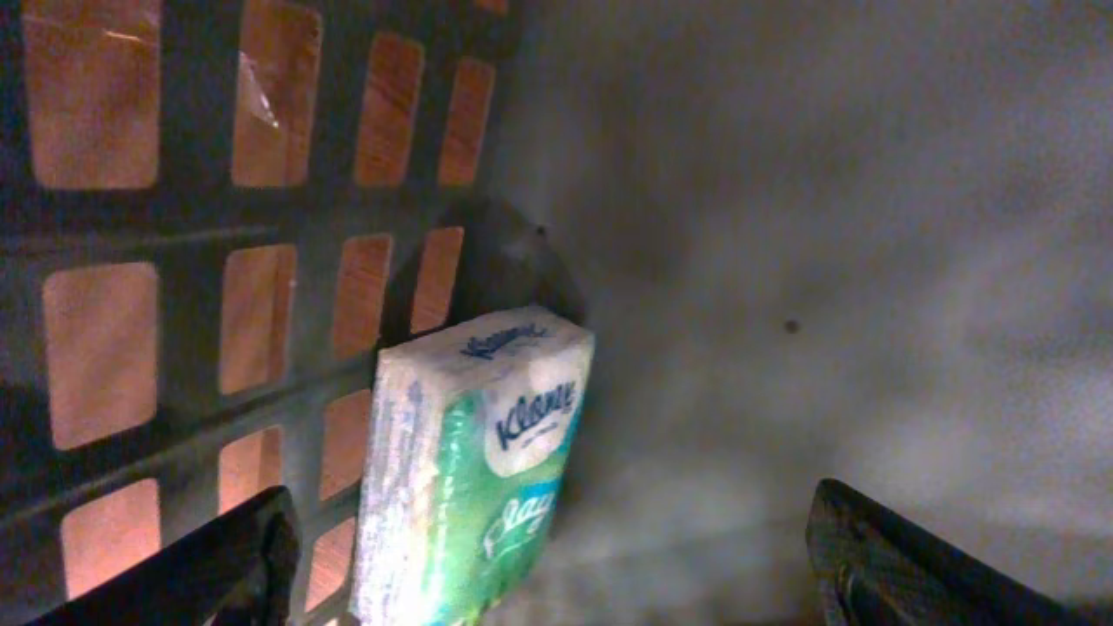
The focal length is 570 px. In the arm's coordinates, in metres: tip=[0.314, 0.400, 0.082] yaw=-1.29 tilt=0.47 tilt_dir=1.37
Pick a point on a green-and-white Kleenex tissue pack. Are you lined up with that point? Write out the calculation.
Green-and-white Kleenex tissue pack: at (477, 406)
Going straight down, the gripper lands at: (649, 394)
Offset right in the image ≈ -0.023 m
Offset up in the image ≈ 0.011 m (measured in the arm's xy plane; from this camera angle, the point appears below the landing spot)
Image right, in the arm's axes = (cos(yaw), sin(yaw)) = (cos(-1.29), sin(-1.29)) = (0.277, -0.961)
Image up, in the arm's axes = (-sin(yaw), cos(yaw)) = (0.961, 0.277)
Move = offset right × image right + offset up × image up = -0.023 × (0.277, -0.961) + 0.011 × (0.961, 0.277) = (0.004, 0.025) m
Goal = tip + move = (0.314, 0.400) + (0.004, 0.025) = (0.318, 0.425) m
Length of the move = √(0.004² + 0.025²) = 0.025 m
Lined up (within 0.02 m)? 0.025 ≥ 0.02, so no
